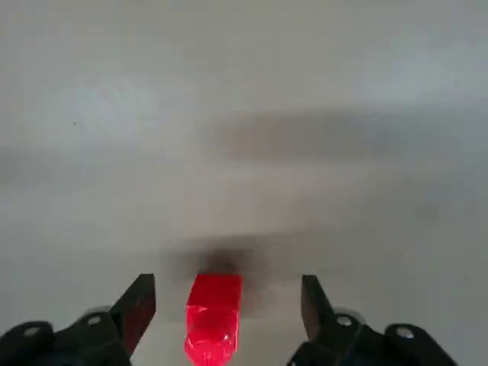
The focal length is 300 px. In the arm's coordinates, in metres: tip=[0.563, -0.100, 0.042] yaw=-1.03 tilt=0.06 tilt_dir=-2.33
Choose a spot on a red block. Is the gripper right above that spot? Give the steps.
Red block: at (215, 316)
Spot straight below the gripper: (232, 255)
Error right in the picture ≈ -0.008 m
Error up in the picture ≈ -0.019 m
Picture right, in the arm's axes = (cos(yaw), sin(yaw)) = (cos(-1.03), sin(-1.03)) = (0.515, -0.857)
Picture up, in the arm's axes = (-sin(yaw), cos(yaw)) = (0.857, 0.515)
Move = error right × picture right + error up × picture up = -0.008 × (0.515, -0.857) + (-0.019) × (0.857, 0.515) = (-0.020, -0.003) m
New position = tip + move = (0.563, -0.100) + (-0.020, -0.003) = (0.543, -0.103) m
Length of the move = √((-0.020)² + (-0.003)²) = 0.02022 m
Lined up (within 0.02 m)? 0.02022 ≥ 0.02, so no
